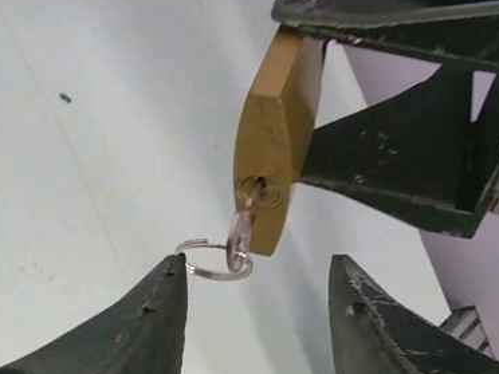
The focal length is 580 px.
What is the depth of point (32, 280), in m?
0.321
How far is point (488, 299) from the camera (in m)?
0.726
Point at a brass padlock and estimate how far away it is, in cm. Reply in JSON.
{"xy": [282, 103], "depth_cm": 15.4}
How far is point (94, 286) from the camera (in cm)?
34.9
